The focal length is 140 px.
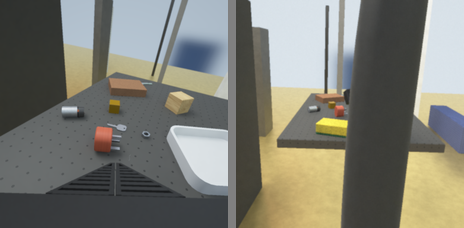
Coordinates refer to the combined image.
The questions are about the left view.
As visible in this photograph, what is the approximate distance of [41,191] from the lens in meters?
0.189

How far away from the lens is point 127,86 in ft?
1.563

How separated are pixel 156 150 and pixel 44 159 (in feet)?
0.672

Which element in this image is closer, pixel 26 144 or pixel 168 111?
pixel 26 144

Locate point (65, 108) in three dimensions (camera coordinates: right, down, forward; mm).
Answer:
(-111, -12, 320)

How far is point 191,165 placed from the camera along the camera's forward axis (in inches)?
8.86

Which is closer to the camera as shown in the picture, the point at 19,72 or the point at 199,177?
the point at 199,177

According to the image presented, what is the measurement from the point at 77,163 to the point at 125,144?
0.329ft

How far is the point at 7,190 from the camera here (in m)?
0.185

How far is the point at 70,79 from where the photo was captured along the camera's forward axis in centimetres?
231.9

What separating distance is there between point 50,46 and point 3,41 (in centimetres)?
22.1

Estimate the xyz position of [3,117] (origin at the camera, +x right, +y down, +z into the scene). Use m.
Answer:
(-0.468, 0.013, 0.590)

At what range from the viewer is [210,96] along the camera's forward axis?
0.570 meters

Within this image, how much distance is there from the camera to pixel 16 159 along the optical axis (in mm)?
225

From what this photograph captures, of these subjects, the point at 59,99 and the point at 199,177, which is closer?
the point at 199,177

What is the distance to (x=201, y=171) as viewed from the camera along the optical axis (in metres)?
0.246

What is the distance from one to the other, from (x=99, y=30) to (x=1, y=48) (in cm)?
128.2
